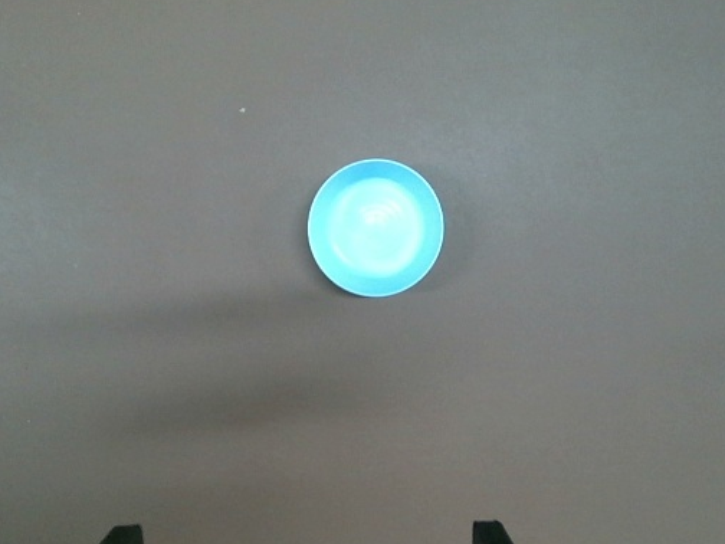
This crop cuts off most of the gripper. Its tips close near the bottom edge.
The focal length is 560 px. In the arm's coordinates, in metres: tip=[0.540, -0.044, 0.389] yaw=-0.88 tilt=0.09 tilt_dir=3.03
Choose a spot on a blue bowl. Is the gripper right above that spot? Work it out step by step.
Blue bowl: at (376, 225)
Going straight down, the gripper lands at: (355, 319)
Gap right in the image ≈ 0.021 m
Gap up in the image ≈ 0.092 m
Image right, in the arm's axes = (cos(yaw), sin(yaw)) = (cos(-0.88), sin(-0.88)) = (0.637, -0.771)
Image up, in the arm's axes = (-sin(yaw), cos(yaw)) = (0.771, 0.637)
Move = gap right * image right + gap up * image up = 0.021 * (0.637, -0.771) + 0.092 * (0.771, 0.637) = (0.084, 0.042) m
Goal = tip + move = (0.540, -0.044) + (0.084, 0.042) = (0.624, -0.002) m
Length of the move = sqrt(0.084^2 + 0.042^2) = 0.094 m
Lined up (within 0.02 m)? 0.094 >= 0.02, so no
